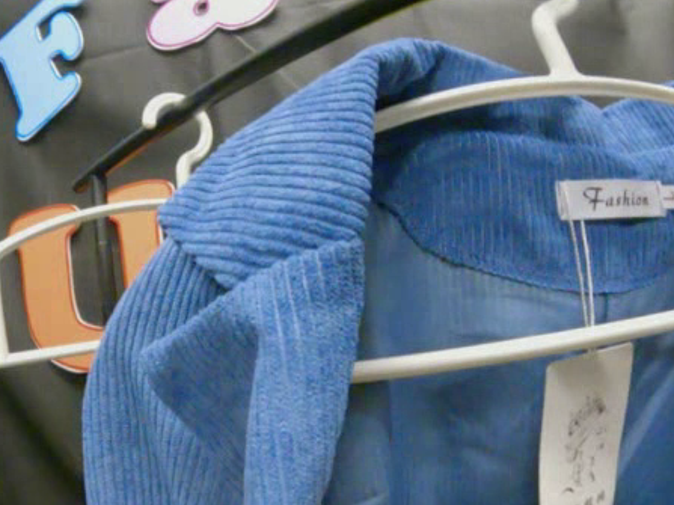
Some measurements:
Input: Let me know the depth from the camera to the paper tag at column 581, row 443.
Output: Depth: 145 mm.
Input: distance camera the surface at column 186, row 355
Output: Somewhere near 112 mm.
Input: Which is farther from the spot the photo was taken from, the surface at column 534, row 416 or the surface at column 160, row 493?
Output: The surface at column 534, row 416 is further away.
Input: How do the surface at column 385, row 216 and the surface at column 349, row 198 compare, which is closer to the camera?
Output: The surface at column 349, row 198 is nearer.
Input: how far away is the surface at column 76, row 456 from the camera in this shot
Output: Maybe 579 mm.
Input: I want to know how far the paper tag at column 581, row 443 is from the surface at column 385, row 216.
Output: Looks like 115 mm.
